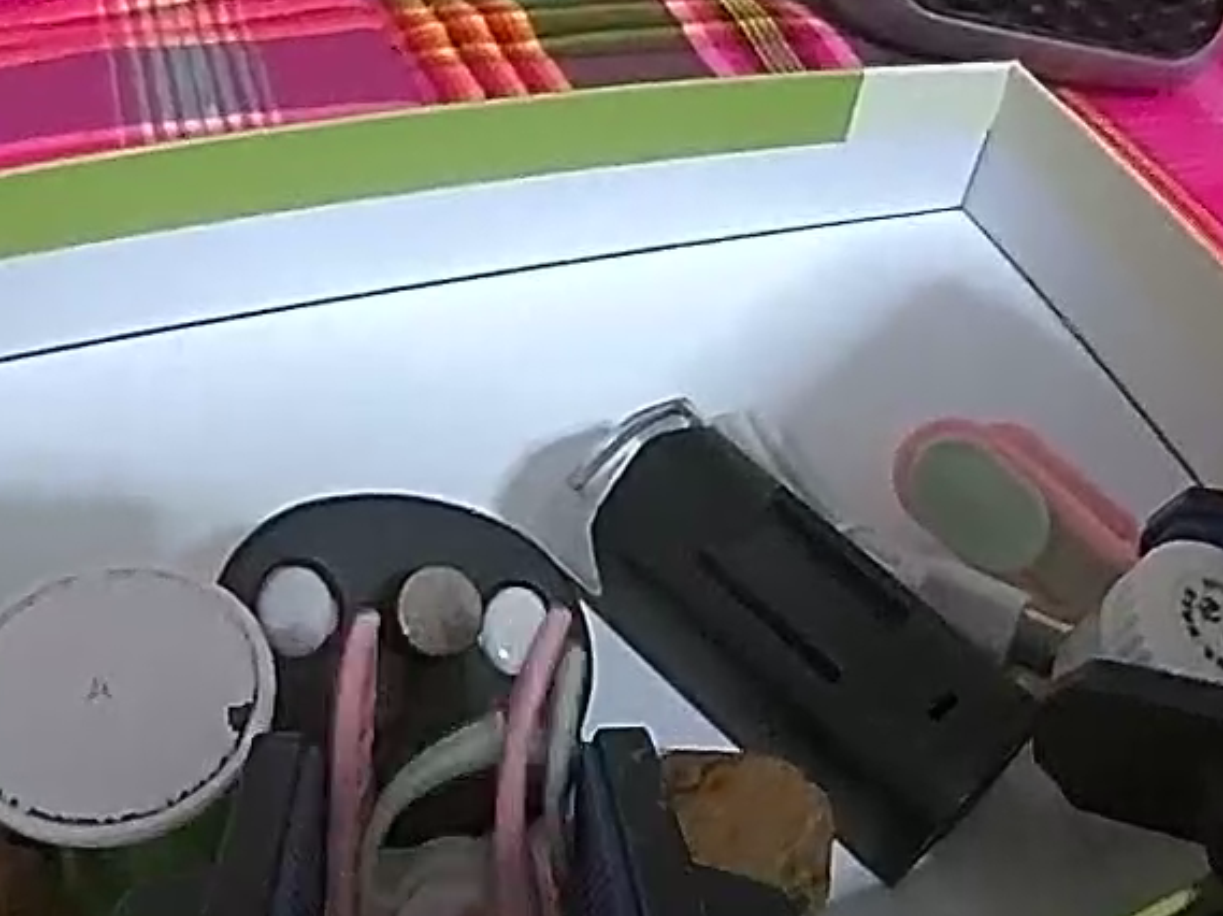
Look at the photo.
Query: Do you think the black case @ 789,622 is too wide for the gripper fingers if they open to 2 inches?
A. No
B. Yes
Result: A. No
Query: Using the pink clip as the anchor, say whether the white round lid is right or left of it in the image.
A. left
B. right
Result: A. left
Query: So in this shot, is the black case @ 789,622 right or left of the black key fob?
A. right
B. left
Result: A. right
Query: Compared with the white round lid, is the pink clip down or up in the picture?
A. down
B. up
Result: B. up
